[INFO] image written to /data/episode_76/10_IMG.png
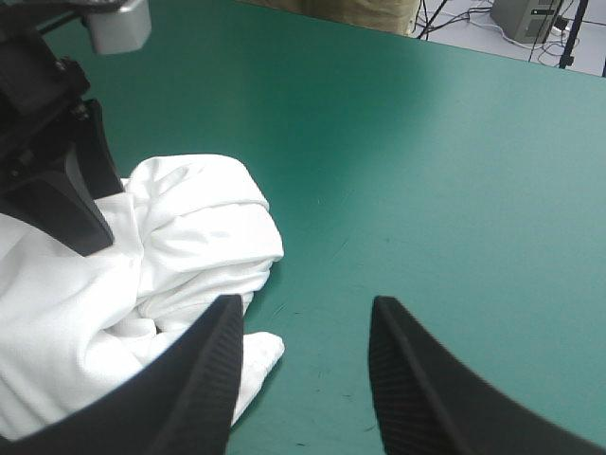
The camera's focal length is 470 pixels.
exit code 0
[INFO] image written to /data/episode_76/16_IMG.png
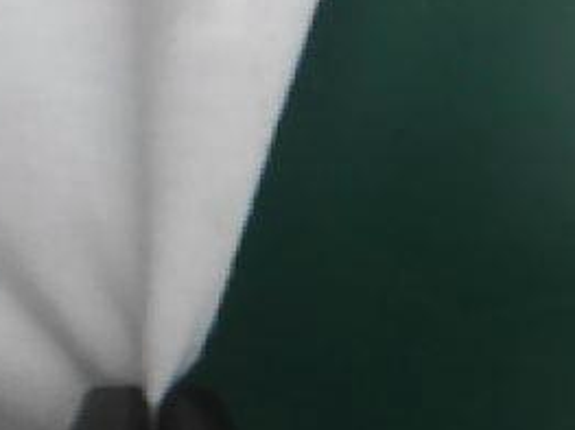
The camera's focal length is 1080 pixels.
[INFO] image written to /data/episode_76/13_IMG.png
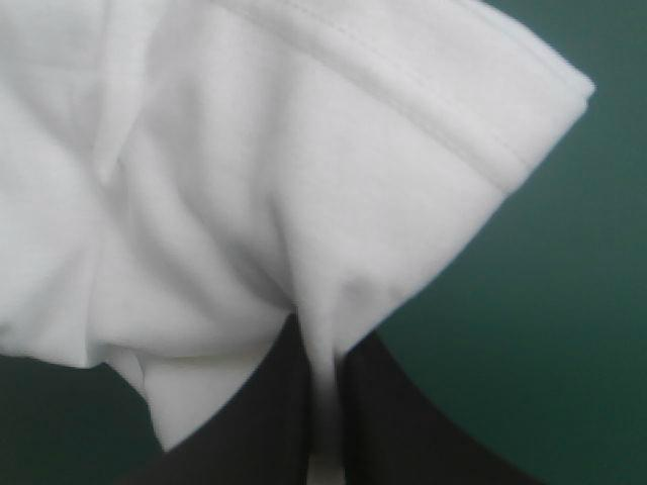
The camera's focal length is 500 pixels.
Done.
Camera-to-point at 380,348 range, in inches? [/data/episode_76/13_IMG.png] approx. 4 inches
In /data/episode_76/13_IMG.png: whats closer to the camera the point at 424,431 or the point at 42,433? the point at 424,431
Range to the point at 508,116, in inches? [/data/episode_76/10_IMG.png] approx. 21 inches
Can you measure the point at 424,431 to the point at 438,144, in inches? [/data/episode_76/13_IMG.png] approx. 3 inches
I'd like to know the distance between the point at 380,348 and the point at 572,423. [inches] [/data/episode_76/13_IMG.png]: approx. 6 inches
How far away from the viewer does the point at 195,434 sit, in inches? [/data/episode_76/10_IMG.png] approx. 3 inches
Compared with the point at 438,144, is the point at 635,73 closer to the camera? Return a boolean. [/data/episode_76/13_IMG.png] false
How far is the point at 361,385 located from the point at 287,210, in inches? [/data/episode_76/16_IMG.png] approx. 1 inch
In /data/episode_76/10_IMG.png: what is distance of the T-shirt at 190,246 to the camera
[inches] approx. 13 inches
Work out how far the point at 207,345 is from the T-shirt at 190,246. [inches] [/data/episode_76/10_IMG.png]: approx. 10 inches
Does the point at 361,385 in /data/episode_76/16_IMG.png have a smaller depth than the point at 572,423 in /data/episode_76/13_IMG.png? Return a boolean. true
